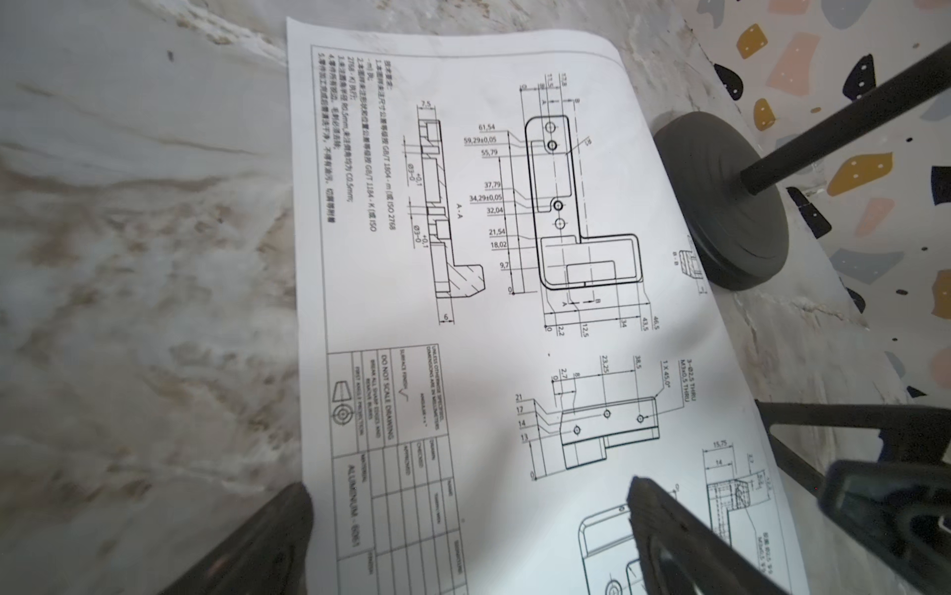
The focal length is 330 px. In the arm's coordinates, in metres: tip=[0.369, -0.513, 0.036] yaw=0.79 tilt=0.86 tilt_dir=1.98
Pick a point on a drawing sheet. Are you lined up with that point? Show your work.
Drawing sheet: at (520, 368)
Spot straight below the gripper: (439, 492)
Gap right in the picture: about 0.034 m
Gap up in the picture: about 0.041 m
Picture right, in the arm's axes = (cos(yaw), sin(yaw)) = (cos(0.79), sin(0.79)) = (0.704, 0.710)
Picture up, in the arm's axes = (-sin(yaw), cos(yaw)) = (-0.710, 0.704)
Move = gap right * picture right + gap up * picture up = 0.034 * (0.704, 0.710) + 0.041 * (-0.710, 0.704) = (-0.005, 0.053) m
Target = tip + move = (0.369, -0.513) + (-0.005, 0.053) = (0.364, -0.460) m
Distance to move = sqrt((-0.005)^2 + 0.053^2) = 0.053 m
Lined up (within 0.02 m)? 0.053 >= 0.02, so no
